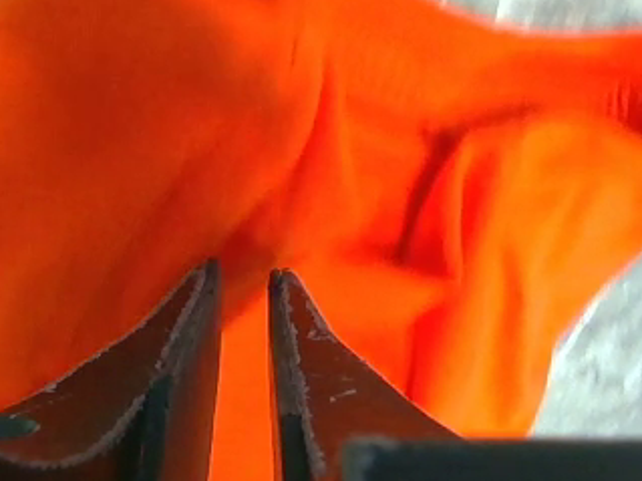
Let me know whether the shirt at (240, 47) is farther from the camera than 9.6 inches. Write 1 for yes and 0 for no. 0
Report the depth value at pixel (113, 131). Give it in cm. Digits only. 15.0
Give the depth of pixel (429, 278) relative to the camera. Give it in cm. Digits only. 21.8
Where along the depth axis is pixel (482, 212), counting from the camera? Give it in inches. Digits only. 8.7
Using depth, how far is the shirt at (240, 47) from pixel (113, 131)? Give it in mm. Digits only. 30
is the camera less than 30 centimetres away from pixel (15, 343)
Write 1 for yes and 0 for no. 1
